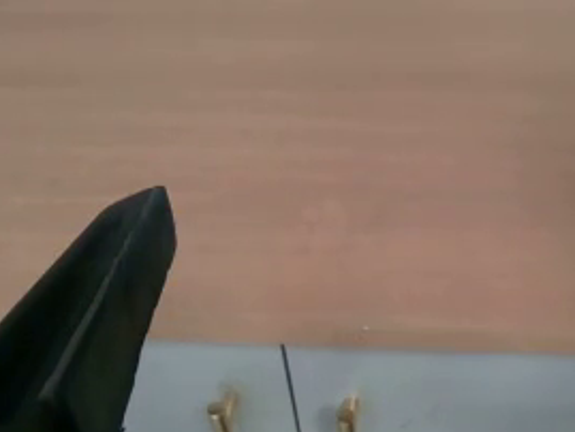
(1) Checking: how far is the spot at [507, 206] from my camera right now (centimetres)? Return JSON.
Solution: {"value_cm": 44.1}
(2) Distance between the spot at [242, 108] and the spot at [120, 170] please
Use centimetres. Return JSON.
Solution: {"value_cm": 10.7}
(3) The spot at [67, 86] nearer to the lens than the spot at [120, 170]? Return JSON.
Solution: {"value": false}
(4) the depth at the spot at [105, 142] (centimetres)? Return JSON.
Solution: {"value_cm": 53.6}
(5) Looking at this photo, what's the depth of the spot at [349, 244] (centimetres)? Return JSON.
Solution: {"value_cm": 43.0}
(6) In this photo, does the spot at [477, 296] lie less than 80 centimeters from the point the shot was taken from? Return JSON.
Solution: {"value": true}
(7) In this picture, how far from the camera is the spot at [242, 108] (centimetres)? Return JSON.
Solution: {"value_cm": 55.5}
